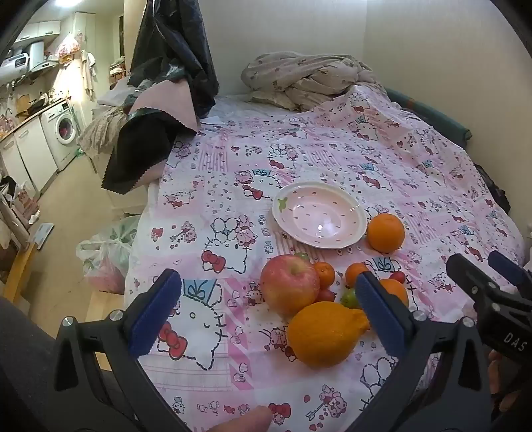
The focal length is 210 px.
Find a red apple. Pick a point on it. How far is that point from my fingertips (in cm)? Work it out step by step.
Where the fingertips would meet: pixel (267, 266), depth ≈ 13.1 cm
Red apple: pixel (289, 278), depth ≈ 24.9 cm
Ahead = object depth - fingertip depth = 24.9 - 13.1 = 11.8 cm
Right of the fingertips ≈ 2.8 cm
Down from the fingertips ≈ 4.8 cm
Distance = √(ahead² + right² + down²) = √(11.8² + 2.8² + 4.8²) = 13.0 cm
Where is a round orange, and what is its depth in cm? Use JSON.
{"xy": [385, 228], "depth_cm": 34.0}
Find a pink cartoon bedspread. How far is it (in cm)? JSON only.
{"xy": [220, 357], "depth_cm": 20.7}
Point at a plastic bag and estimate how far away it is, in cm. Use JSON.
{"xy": [104, 255], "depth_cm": 56.3}
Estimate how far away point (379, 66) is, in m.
1.209
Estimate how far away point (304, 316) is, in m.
0.214
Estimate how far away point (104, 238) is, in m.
0.610
